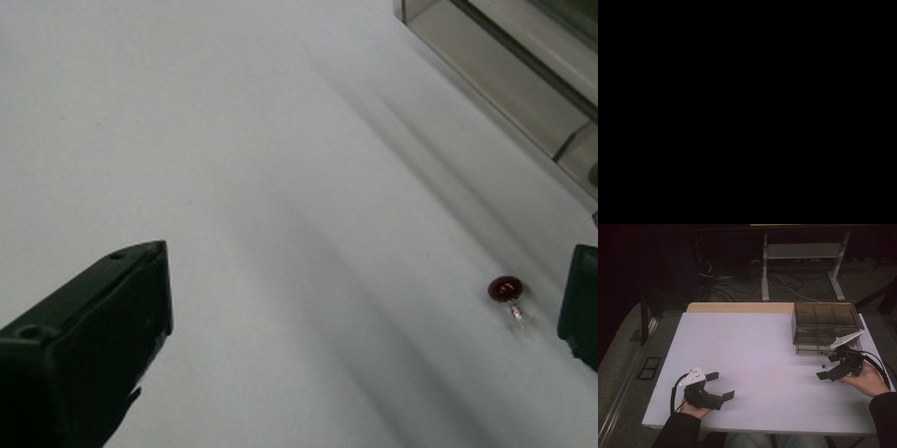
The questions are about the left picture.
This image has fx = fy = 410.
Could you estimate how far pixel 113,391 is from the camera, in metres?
Looks like 0.068 m.
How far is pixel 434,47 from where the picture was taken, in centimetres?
The camera is 17.8 cm from pixel 434,47.
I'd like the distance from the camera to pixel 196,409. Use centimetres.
15.3 cm or so.
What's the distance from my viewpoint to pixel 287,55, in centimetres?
19.5 cm, roughly.
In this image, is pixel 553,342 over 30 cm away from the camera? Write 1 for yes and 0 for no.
0
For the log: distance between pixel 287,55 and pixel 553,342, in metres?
roughly 0.165 m
